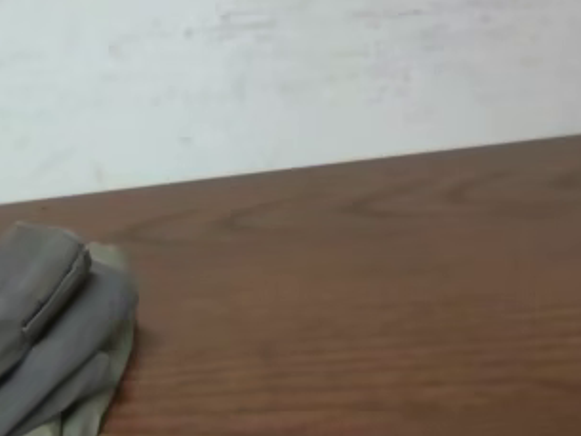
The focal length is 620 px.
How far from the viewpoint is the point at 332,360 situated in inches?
14.62

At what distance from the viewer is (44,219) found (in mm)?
549

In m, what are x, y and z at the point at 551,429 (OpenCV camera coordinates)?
(0.133, 0.109, 0.322)

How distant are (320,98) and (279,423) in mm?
360

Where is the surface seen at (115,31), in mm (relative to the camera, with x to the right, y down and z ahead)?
(-154, -162, 541)

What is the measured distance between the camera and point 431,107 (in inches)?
24.99

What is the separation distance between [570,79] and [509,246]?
255mm

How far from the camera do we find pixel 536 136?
674mm

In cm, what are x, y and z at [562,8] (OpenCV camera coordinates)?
(25.3, -19.5, 62.1)

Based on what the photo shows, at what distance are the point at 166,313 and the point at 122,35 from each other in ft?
0.870

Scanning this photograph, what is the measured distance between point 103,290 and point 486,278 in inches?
10.67

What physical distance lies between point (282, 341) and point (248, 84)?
0.284 metres

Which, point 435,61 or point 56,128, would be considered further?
point 435,61

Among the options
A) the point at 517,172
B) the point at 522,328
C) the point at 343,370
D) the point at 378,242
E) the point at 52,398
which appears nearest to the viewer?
the point at 52,398

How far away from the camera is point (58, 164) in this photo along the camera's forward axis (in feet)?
1.894

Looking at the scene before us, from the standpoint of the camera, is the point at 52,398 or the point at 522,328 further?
the point at 522,328

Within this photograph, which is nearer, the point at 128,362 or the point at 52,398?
the point at 52,398

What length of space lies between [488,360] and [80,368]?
0.763 feet

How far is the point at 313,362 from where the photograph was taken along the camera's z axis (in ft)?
1.218

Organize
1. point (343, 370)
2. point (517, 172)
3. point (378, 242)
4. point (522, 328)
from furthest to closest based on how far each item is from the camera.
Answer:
1. point (517, 172)
2. point (378, 242)
3. point (522, 328)
4. point (343, 370)

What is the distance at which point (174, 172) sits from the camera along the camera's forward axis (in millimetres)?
605

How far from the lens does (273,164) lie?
624 millimetres

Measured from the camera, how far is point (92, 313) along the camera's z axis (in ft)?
0.979
